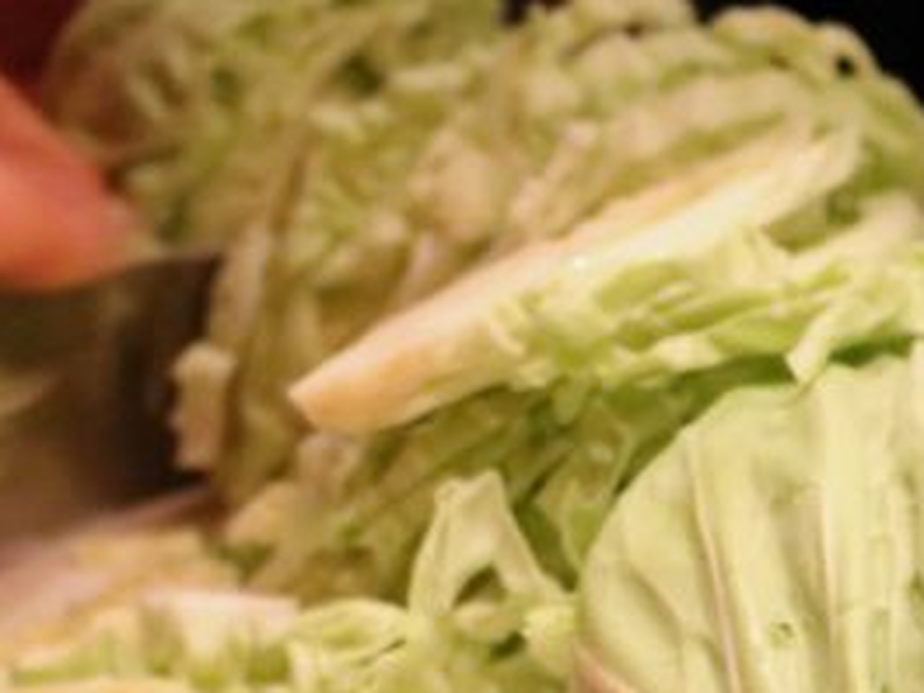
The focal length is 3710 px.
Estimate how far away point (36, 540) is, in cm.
73.2
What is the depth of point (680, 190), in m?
0.670
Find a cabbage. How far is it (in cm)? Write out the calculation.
Position in the image: (537, 180)
Opposite edges: (187, 362), (859, 47)
Apparent size = √((859 − 187)² + (362 − 47)²) = 742 px
Actual size ≈ 14.0 cm
Distance from the camera = focal length × actual size ÷ apparent size = 3710 × 14.0 ÷ 742 = 70.0 cm
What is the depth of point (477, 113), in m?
0.707
